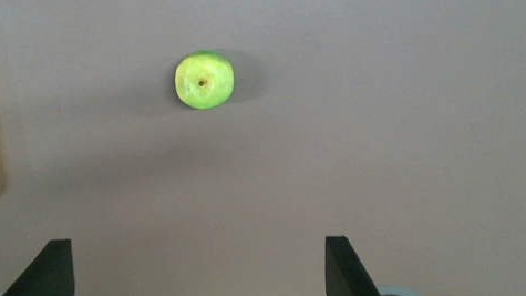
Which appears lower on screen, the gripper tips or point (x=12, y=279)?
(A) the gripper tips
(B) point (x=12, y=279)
B
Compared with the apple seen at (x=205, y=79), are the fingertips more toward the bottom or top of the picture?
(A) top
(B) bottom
B
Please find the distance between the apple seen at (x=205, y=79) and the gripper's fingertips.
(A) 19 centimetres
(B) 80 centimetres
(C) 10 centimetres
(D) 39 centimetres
D
